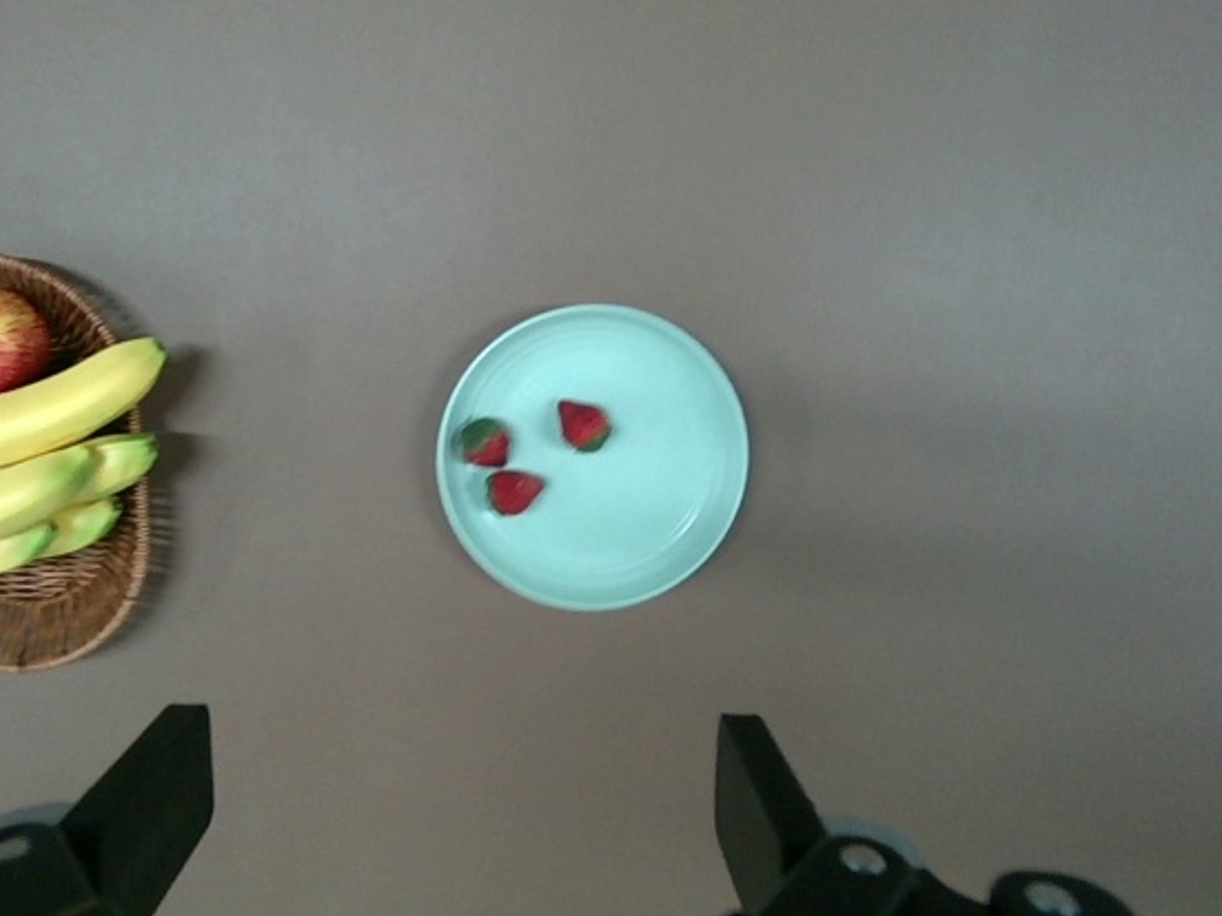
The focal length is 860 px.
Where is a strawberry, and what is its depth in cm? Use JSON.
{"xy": [584, 422], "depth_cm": 54.6}
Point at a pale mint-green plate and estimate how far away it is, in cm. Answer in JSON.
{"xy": [633, 515], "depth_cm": 57.4}
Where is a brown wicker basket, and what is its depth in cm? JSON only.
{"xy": [41, 615], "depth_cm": 59.2}
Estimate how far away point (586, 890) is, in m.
0.626
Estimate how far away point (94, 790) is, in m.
0.119
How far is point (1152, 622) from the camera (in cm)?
58.6
